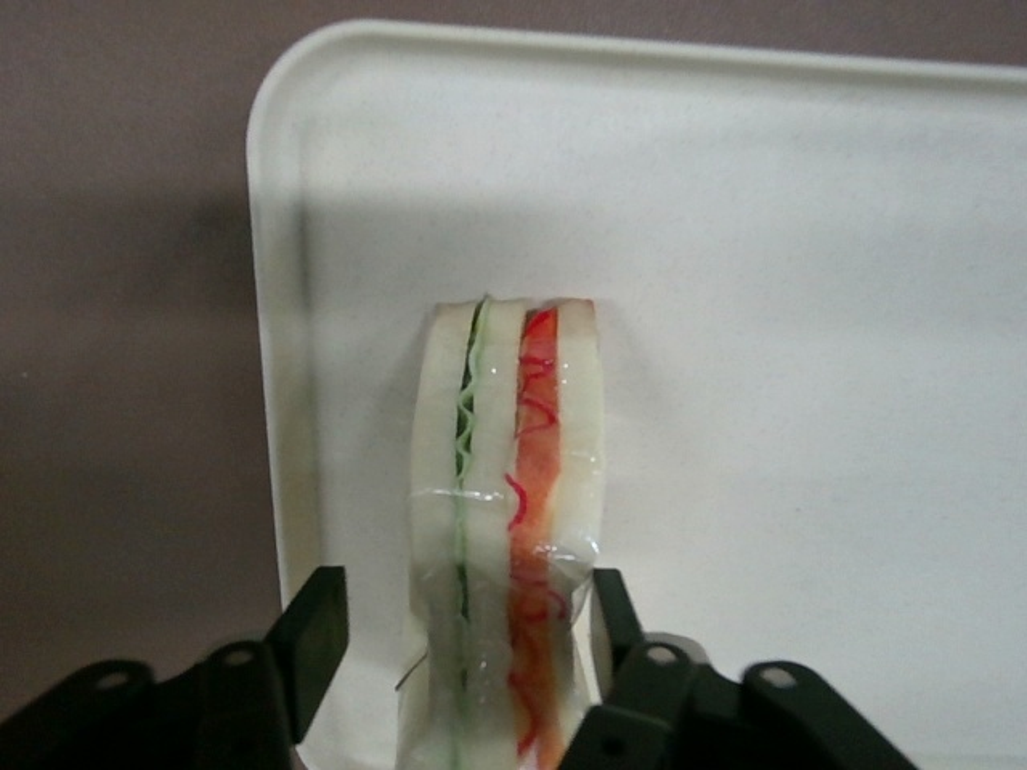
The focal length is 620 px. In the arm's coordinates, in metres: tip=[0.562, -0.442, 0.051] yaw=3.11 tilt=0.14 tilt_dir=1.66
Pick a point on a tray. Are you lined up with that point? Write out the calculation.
Tray: pixel (790, 228)
Spot straight below the gripper: (471, 592)
Offset right in the image ≈ 0.095 m
Offset up in the image ≈ 0.090 m
Image right, in the arm's axes = (cos(yaw), sin(yaw)) = (cos(3.11), sin(3.11)) = (-1.000, 0.032)
Image up, in the arm's axes = (-sin(yaw), cos(yaw)) = (-0.032, -1.000)
Move = offset right × image right + offset up × image up = 0.095 × (-1.000, 0.032) + 0.090 × (-0.032, -1.000) = (-0.098, -0.087) m
Target = tip + move = (0.562, -0.442) + (-0.098, -0.087) = (0.464, -0.529) m
Distance to move = √((-0.098)² + (-0.087)²) = 0.131 m
Lined up (within 0.02 m)? 0.131 ≥ 0.02, so no
